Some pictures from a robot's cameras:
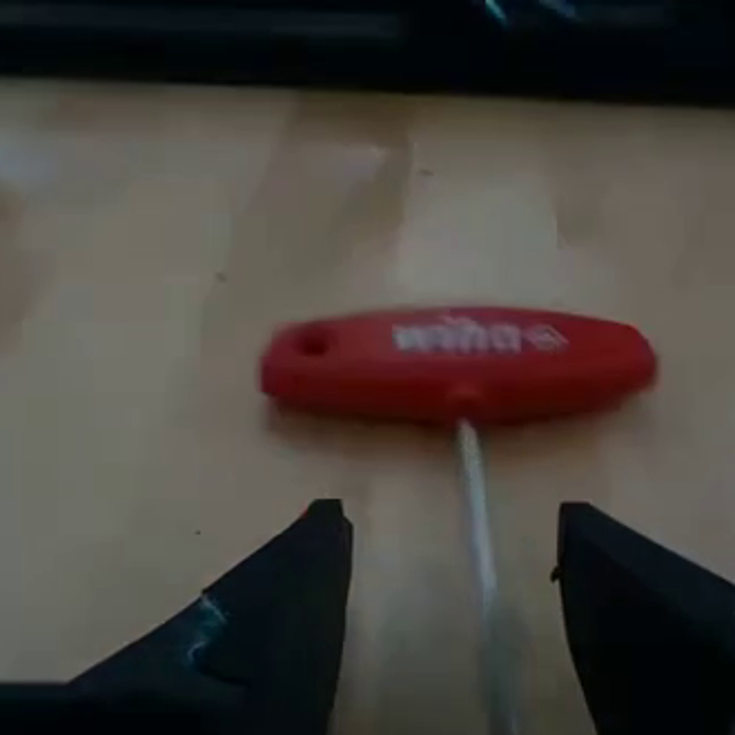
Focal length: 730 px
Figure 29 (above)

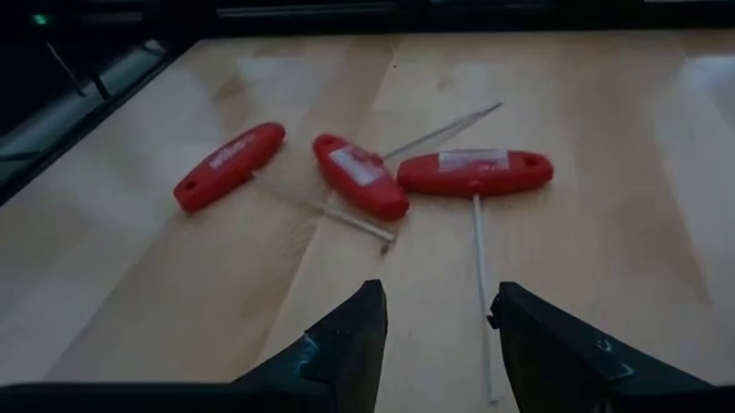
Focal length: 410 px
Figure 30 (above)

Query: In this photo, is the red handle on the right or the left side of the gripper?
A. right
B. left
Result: B. left
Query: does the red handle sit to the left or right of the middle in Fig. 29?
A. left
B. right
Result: B. right
